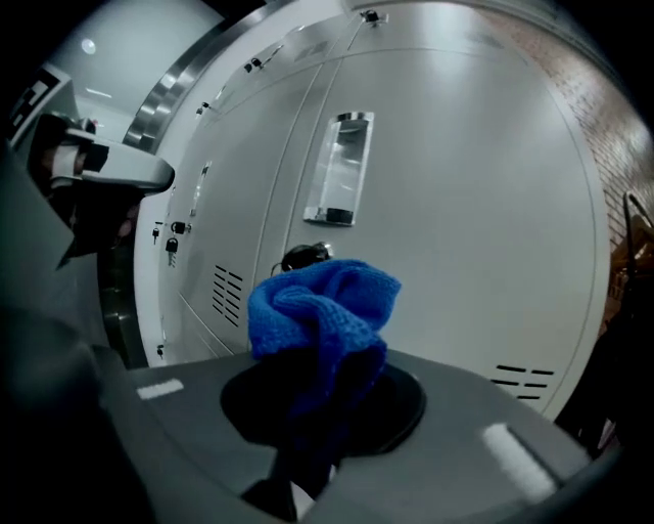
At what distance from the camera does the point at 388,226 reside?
94mm

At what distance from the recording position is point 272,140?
0.487 feet

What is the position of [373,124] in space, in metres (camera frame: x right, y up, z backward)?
(0.038, 0.113, -0.100)

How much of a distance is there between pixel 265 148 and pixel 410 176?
0.535ft

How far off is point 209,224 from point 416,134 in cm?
26.8

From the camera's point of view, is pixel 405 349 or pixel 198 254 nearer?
pixel 405 349

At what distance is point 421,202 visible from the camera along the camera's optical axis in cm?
8.6

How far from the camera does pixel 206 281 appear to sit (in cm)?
19.2

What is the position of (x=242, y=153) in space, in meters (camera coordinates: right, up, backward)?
(-0.119, 0.151, -0.174)

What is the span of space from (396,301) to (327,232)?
67mm

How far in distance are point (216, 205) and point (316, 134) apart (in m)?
0.172

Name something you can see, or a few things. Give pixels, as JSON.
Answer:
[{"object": "bunched blue knitted cloth", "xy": [322, 308]}]

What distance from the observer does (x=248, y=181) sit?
0.159 m

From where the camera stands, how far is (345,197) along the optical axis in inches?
4.22

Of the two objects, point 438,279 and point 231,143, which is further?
point 231,143

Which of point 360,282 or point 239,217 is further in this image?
point 239,217

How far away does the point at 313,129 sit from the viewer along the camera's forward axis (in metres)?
0.125

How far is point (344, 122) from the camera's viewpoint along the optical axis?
0.362 feet
